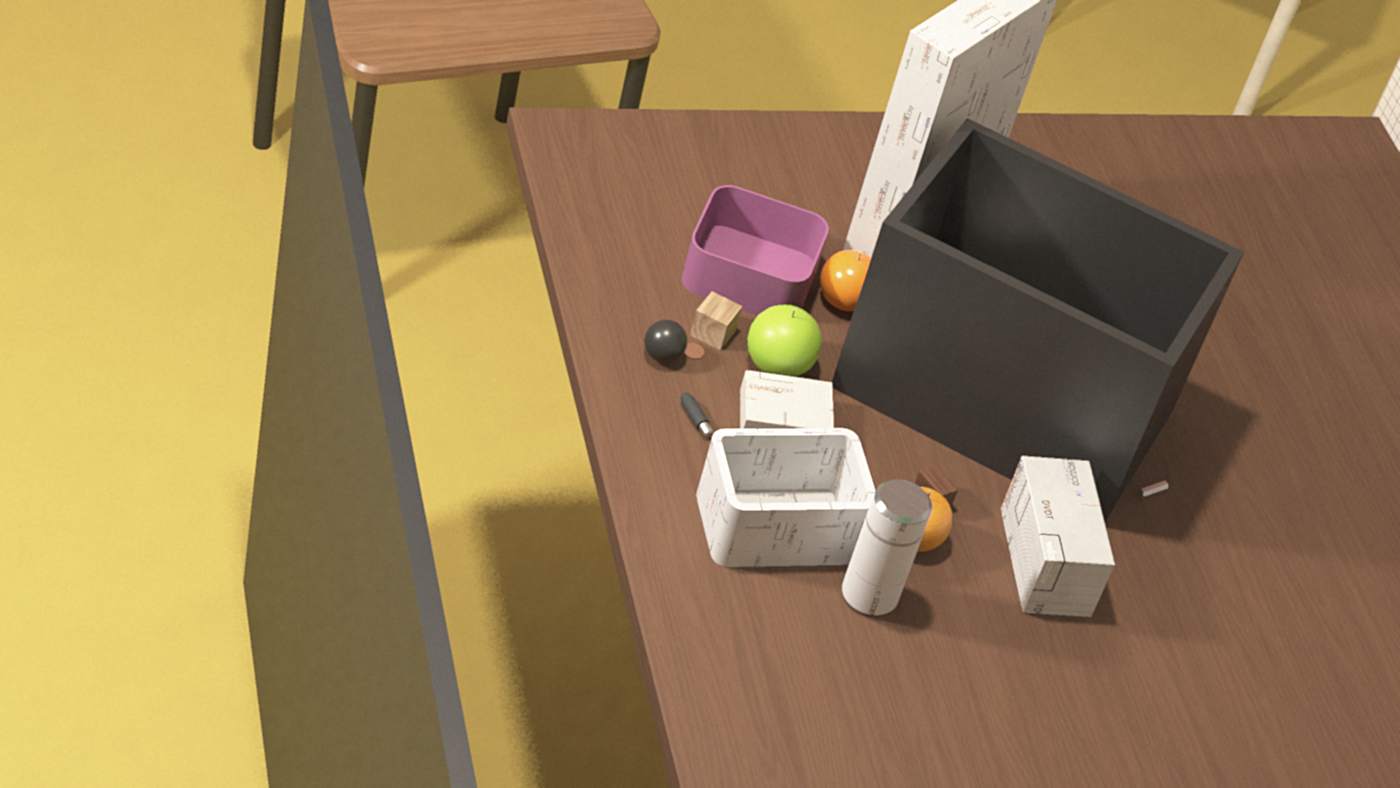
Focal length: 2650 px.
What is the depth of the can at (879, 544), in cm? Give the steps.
True size ≈ 5.2 cm
Endpoints: (859, 537), (914, 557)
Size in the image = √((914 - 859)² + (557 - 537)²) = 59 px
Depth = focal length × true size / size in the image = 2650 × 5.2 / 59 = 233.6 cm
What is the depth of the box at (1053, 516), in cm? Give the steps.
True size ≈ 15.0 cm
Endpoints: (1041, 458), (1074, 615)
Size in the image = √((1074 - 1041)² + (615 - 458)²) = 160 px
Depth = focal length × true size / size in the image = 2650 × 15.0 / 160 = 248.4 cm
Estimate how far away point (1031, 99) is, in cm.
434.9
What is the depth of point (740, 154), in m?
2.852
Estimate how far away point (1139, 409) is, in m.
2.452
